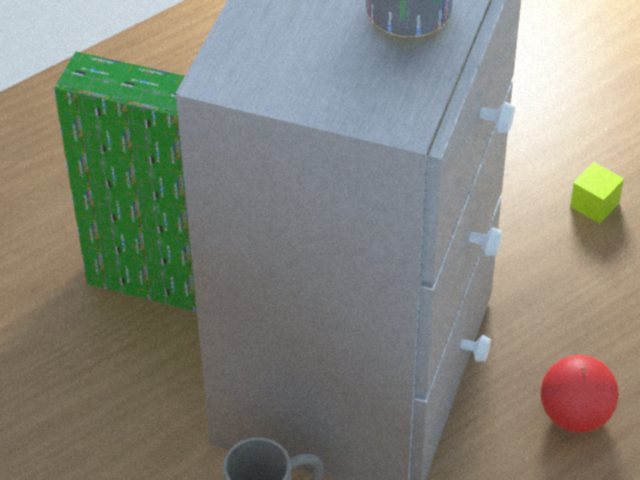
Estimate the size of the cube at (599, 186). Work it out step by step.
Actual span ≈ 5.6 cm
Edges: (584, 213), (608, 171)
Span in pixels = √((608 − 584)² + (213 − 171)²) = 48 px
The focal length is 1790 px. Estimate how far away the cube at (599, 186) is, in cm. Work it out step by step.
Distance = focal length × actual span / span in pixels = 1790 × 5.6 / 48 = 208.8 cm
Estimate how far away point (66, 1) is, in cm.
330.3
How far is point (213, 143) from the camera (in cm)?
151.1
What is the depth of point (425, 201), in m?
1.489
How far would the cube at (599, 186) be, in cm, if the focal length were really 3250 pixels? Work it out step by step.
Distance = focal length × actual span / span in pixels = 3250 × 5.6 / 48 = 379.2 cm
